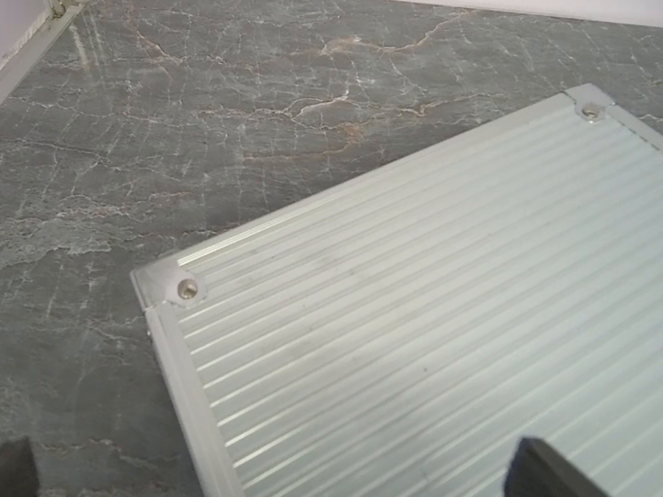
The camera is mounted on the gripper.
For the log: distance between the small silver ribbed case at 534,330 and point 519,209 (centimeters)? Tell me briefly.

Going straight from the small silver ribbed case at 534,330 to point 519,209 covers 4.4 centimetres.

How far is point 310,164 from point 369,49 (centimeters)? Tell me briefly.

In the real scene, point 310,164 and point 369,49 are separated by 12.0 centimetres, point to point.

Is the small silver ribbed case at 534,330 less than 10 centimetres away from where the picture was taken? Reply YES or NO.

NO

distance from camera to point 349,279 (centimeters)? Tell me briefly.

The estimated depth of point 349,279 from the camera is 15.5 centimetres.

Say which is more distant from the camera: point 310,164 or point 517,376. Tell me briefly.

Measured from the camera, the farther of point 310,164 and point 517,376 is point 310,164.

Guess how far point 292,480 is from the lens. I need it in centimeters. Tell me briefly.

From the lens, point 292,480 is about 12.1 centimetres away.

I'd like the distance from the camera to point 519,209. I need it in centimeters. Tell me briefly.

The camera sees point 519,209 at a depth of 17.8 centimetres.

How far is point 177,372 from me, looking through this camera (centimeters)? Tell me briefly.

In camera coordinates, point 177,372 has a depth of 13.1 centimetres.

